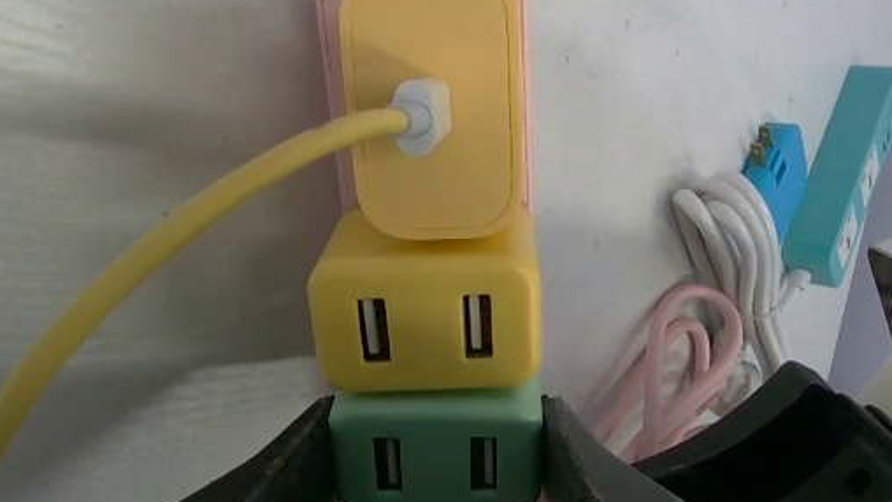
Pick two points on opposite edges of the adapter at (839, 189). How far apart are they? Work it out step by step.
True span ~ 15.4 cm
Opposite edges: (810, 272), (884, 67)
Apparent span = sqrt((884 - 810)**2 + (272 - 67)**2) = 218 px
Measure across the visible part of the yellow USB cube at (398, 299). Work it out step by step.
True span ~ 4.0 cm
Opposite edges: (310, 302), (540, 296)
Apparent span = sqrt((540 - 310)**2 + (302 - 296)**2) = 230 px
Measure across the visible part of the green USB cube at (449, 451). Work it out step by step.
True span ~ 3.8 cm
Opposite edges: (335, 461), (540, 444)
Apparent span = sqrt((540 - 335)**2 + (461 - 444)**2) = 206 px
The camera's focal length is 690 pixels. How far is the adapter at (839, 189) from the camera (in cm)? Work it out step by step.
Distance from the camera = focal length * true span / apparent span = 690 * 15.4 / 218 = 48.7 cm
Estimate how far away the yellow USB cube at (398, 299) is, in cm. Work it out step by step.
Distance from the camera = focal length * true span / apparent span = 690 * 4.0 / 230 = 12.0 cm
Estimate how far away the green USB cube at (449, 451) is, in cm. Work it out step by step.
Distance from the camera = focal length * true span / apparent span = 690 * 3.8 / 206 = 12.7 cm
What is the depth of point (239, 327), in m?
0.163
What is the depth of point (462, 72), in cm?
10.7
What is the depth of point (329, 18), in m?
0.148
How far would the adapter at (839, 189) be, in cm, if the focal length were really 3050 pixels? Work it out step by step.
Distance from the camera = focal length * true span / apparent span = 3050 * 15.4 / 218 = 215.5 cm
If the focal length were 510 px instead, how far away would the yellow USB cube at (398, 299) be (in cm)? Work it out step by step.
Distance from the camera = focal length * true span / apparent span = 510 * 4.0 / 230 = 8.9 cm
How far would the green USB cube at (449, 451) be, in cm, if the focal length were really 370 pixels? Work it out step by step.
Distance from the camera = focal length * true span / apparent span = 370 * 3.8 / 206 = 6.8 cm
